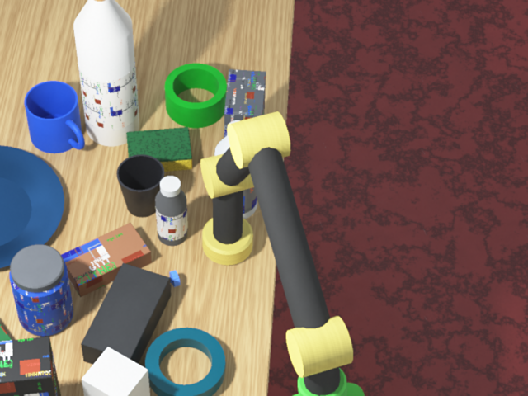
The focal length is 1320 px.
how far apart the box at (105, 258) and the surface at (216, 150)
~0.23 m
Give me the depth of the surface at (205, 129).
Somewhere near 2.17 m.
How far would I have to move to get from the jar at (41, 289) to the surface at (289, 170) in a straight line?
roughly 1.28 m
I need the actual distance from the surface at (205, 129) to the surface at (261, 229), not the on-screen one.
Around 0.22 m.
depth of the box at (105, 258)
1.97 m or so.
